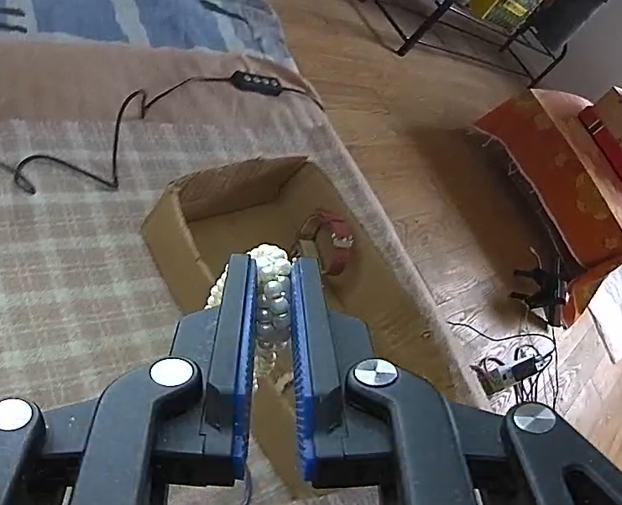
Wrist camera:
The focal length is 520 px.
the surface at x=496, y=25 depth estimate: 208.3 centimeters
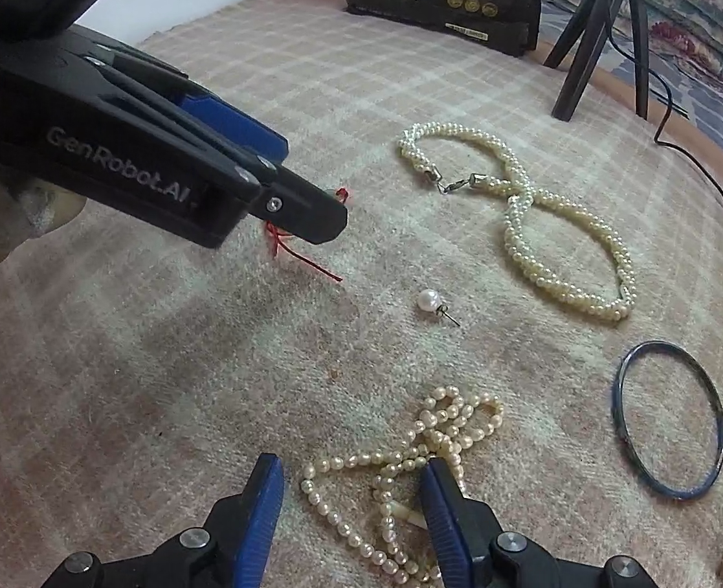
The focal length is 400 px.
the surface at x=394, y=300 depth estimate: 15.2 centimeters
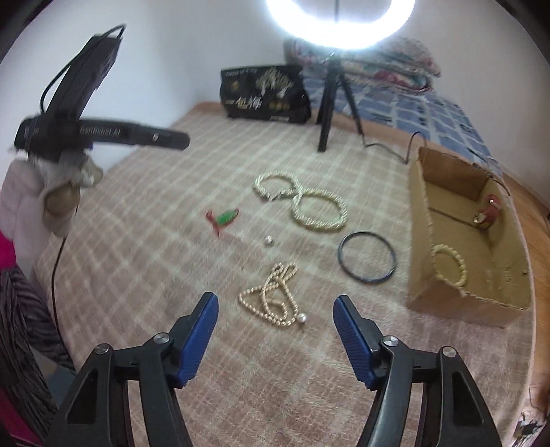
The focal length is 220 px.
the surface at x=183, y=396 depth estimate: 14.6 centimeters
